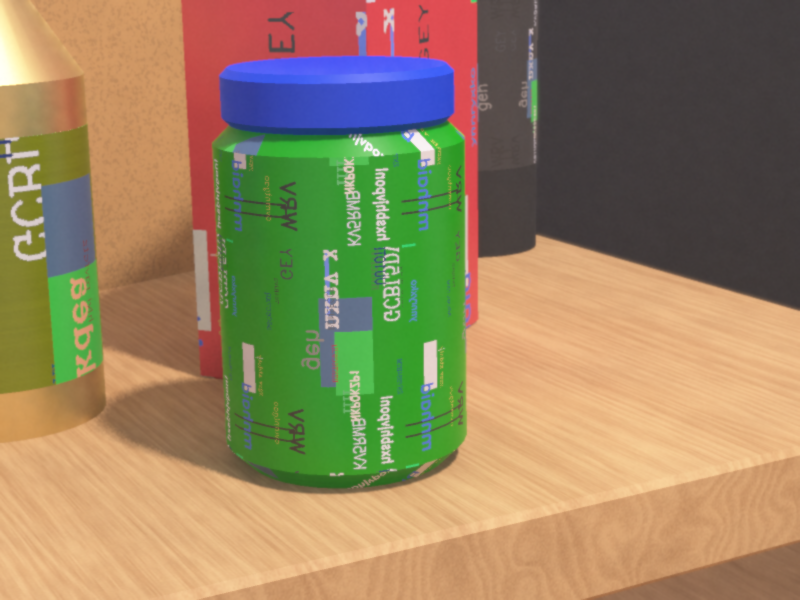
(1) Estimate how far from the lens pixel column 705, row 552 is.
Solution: 40.7 cm
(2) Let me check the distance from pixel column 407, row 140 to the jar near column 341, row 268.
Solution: 3.7 cm
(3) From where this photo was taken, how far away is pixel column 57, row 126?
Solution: 42.6 cm
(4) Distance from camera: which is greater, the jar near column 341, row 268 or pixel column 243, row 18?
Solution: Pixel column 243, row 18
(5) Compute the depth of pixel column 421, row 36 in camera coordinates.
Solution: 48.5 cm
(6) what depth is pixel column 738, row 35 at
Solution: 299.3 cm
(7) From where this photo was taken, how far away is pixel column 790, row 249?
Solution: 307.7 cm
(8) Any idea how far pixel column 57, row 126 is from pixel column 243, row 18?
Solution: 7.0 cm
